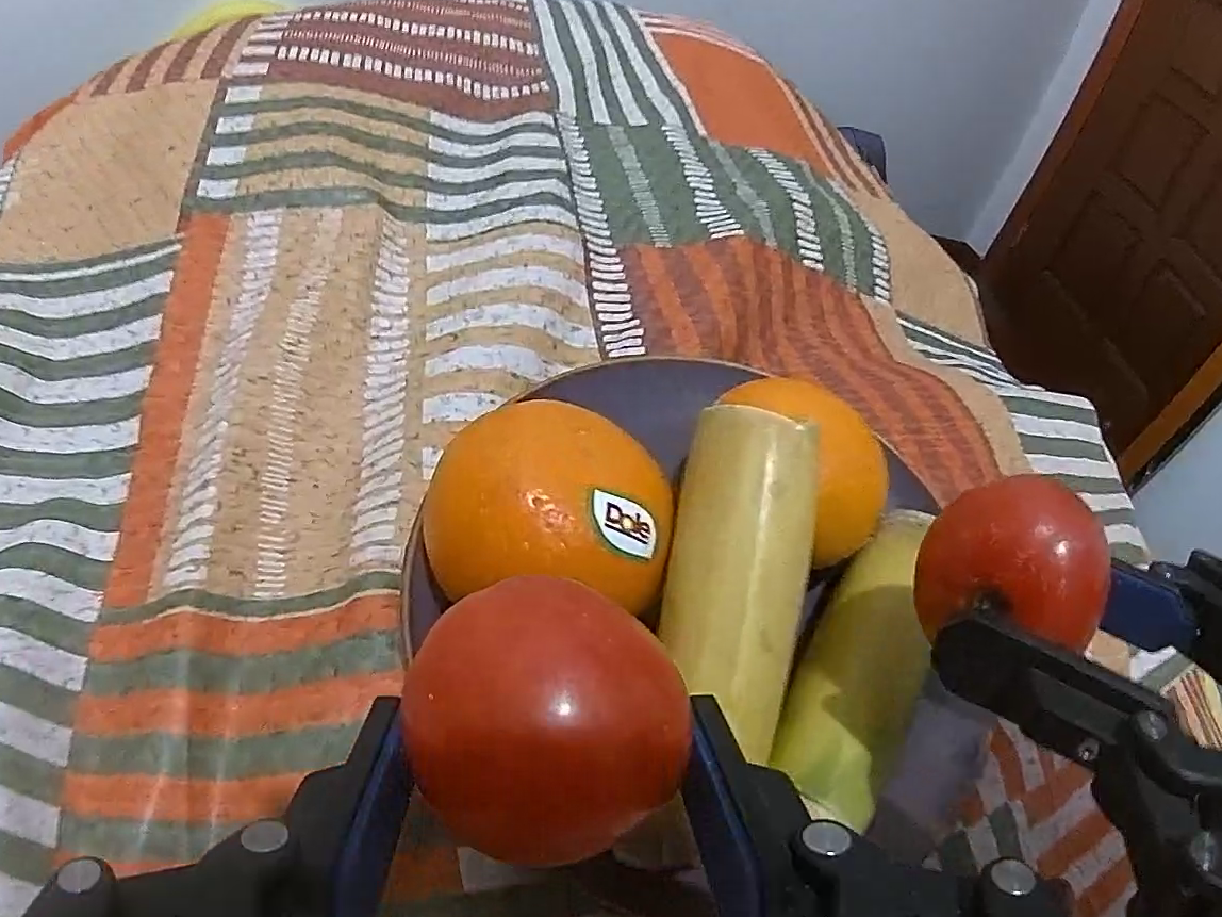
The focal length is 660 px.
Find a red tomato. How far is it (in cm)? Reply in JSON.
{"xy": [544, 711], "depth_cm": 8.9}
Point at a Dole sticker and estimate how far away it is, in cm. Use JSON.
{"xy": [627, 524], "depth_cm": 15.3}
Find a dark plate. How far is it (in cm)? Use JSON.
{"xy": [656, 398], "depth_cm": 22.5}
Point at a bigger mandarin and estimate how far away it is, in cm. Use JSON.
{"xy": [538, 486], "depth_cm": 15.1}
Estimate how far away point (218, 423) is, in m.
0.207
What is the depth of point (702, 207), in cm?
32.2
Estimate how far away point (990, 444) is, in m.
0.267
